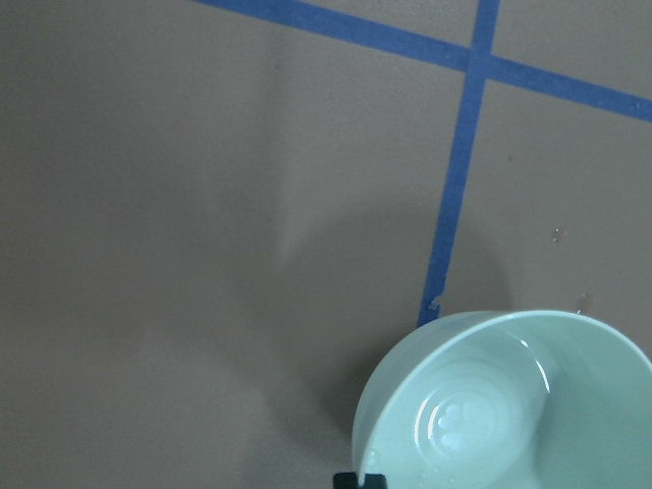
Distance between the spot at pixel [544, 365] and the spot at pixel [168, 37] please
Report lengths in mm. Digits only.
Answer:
202
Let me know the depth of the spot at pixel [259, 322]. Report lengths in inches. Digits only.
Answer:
7.5
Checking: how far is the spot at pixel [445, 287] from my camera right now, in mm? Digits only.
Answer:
207
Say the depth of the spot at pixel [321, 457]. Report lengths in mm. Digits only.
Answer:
205
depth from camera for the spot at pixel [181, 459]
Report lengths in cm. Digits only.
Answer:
19.1
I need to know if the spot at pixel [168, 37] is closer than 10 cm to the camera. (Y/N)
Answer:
N
